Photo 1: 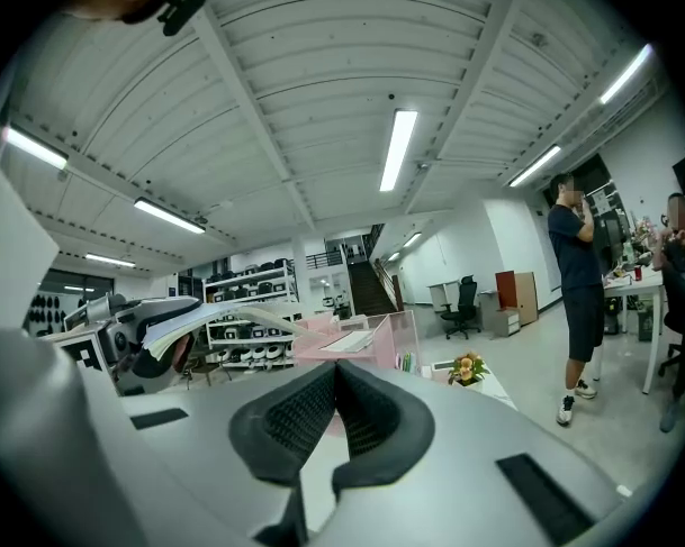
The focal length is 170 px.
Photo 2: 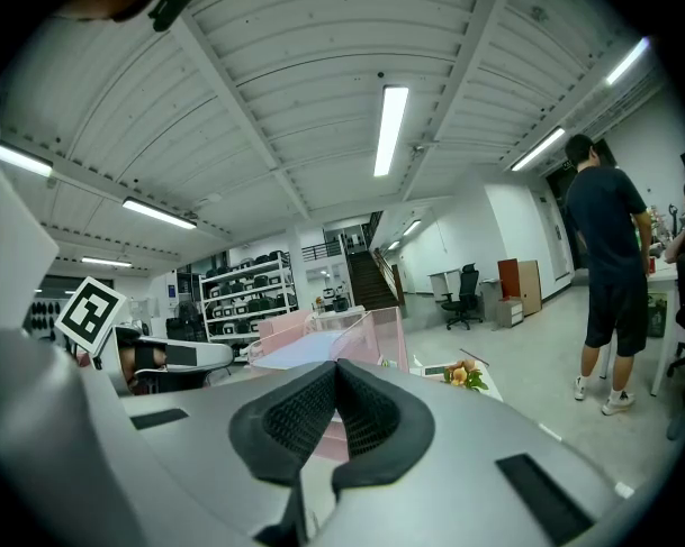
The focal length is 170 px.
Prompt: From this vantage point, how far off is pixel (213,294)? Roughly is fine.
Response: approx. 3.1 metres

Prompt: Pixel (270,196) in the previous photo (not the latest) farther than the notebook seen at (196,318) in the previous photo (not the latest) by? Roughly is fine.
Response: approx. 2.3 metres

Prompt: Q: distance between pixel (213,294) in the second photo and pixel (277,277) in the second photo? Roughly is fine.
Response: approx. 1.6 metres

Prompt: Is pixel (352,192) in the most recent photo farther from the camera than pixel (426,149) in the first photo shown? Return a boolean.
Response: true

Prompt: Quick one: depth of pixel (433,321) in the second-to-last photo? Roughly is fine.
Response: approx. 3.7 metres

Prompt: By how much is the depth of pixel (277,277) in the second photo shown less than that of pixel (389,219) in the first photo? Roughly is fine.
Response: 0.5 metres

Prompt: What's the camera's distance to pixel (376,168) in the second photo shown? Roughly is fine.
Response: approx. 1.8 metres

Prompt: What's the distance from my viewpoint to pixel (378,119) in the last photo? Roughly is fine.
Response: approx. 1.5 metres

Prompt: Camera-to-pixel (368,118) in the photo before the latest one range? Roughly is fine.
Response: approx. 1.4 metres

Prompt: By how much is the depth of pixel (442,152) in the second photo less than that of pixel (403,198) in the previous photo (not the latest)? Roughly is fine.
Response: 1.1 metres

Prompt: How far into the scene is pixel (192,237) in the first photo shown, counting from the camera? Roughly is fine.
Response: approx. 2.9 metres

